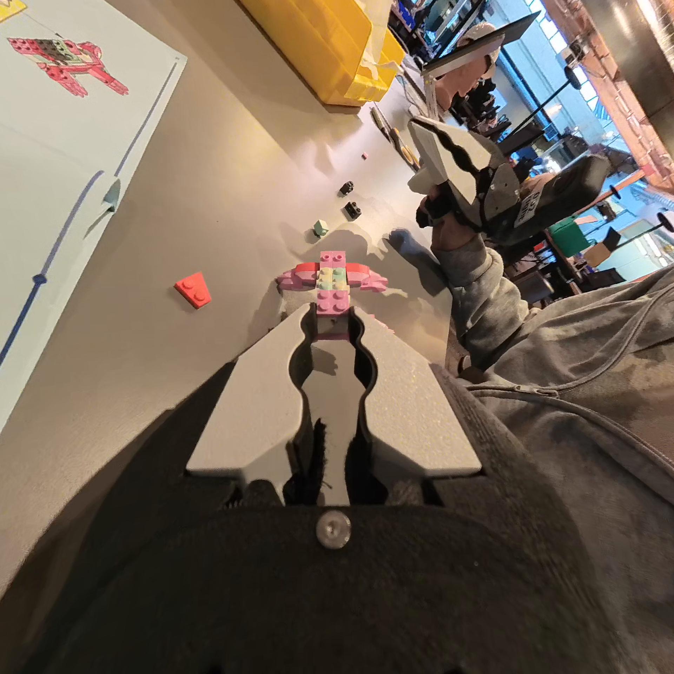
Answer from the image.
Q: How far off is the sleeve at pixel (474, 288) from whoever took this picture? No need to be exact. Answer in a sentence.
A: The camera is separated from the sleeve at pixel (474, 288) by 39 cm.
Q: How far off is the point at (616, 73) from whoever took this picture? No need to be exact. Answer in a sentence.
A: The camera is separated from the point at (616, 73) by 458 cm.
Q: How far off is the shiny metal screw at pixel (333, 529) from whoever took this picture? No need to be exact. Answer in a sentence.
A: The camera is separated from the shiny metal screw at pixel (333, 529) by 5 cm.
